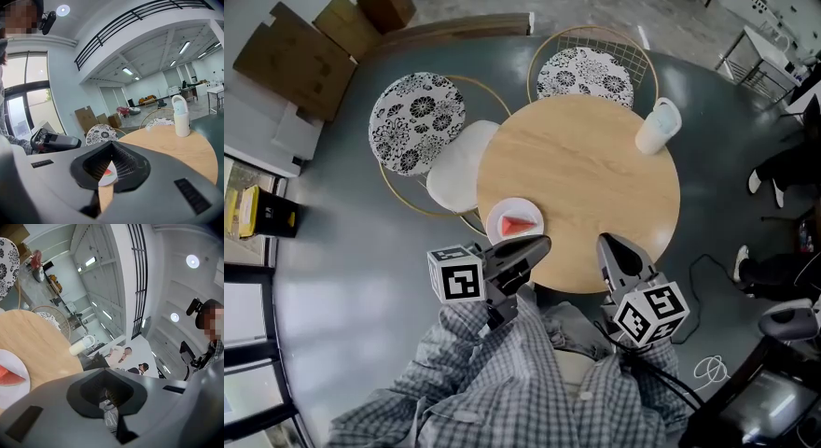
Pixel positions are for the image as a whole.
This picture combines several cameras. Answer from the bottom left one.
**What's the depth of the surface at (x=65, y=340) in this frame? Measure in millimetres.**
455 millimetres.

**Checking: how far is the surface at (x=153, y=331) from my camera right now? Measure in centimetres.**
444.5 centimetres.

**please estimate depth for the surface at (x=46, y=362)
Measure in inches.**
7.4 inches.

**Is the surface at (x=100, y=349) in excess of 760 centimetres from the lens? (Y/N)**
N.

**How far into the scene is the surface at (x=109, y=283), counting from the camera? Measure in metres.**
2.309 metres.

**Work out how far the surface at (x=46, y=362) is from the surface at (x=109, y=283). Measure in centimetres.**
313.5 centimetres.

